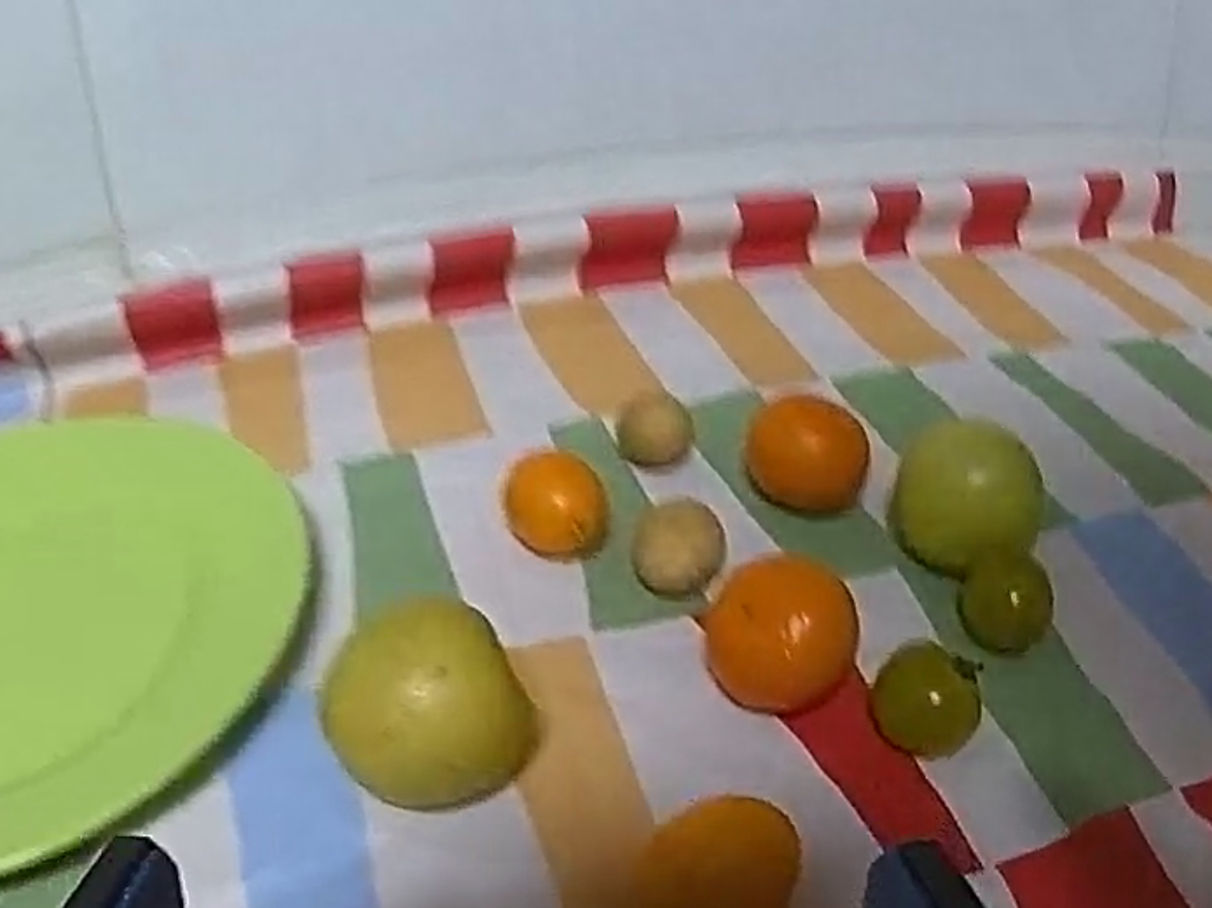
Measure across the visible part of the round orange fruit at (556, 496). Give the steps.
Physical size ≈ 3.4 cm
Endpoints: (556, 449), (556, 557)
Size in pixels = 557 − 449 = 108 px
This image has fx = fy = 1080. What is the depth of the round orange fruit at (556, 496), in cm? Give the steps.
Distance = focal length × physical size ÷ size in pixels = 1080 × 3.4 ÷ 108 = 34.0 cm
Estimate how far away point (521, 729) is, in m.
0.252
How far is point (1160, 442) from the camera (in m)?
0.373
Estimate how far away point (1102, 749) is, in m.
0.258
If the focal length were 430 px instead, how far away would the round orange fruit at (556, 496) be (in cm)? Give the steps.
Distance = focal length × physical size ÷ size in pixels = 430 × 3.4 ÷ 108 = 13.5 cm
